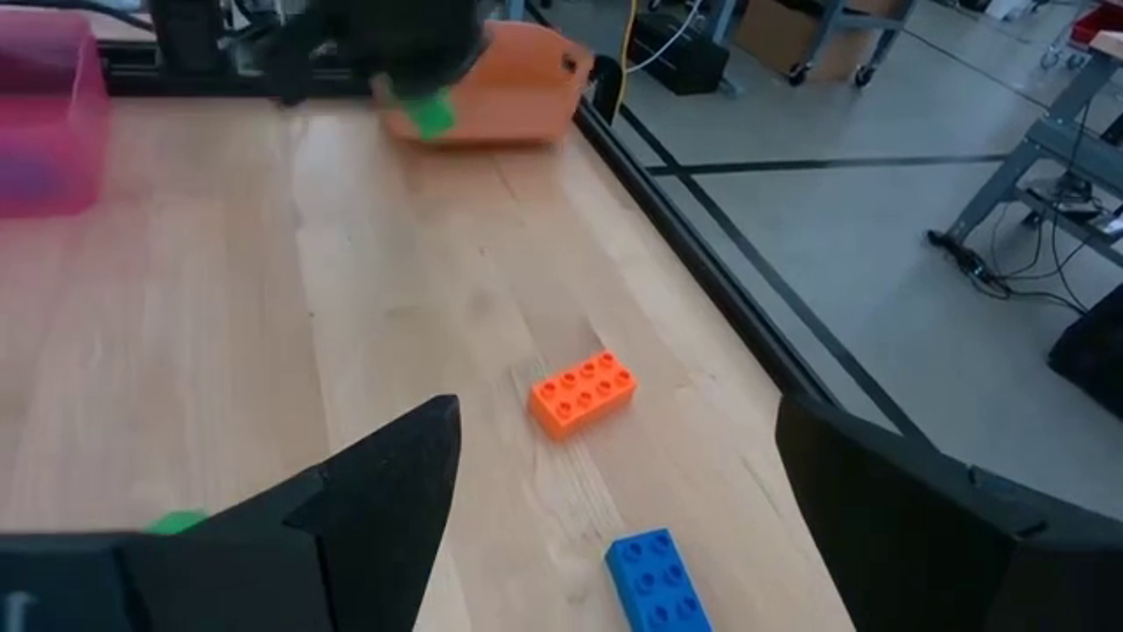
Is the orange block at [590, 388] more than 20 mm in width? Yes or no? Yes
If you stretched a string from the orange block at [590, 388] straight to the blue block at [660, 599], how long would it be? Looks like 124 mm.
What would a ruler say the orange block at [590, 388] is, lengthwise? Somewhere around 65 mm.
depth of the orange block at [590, 388] It's 347 mm away.
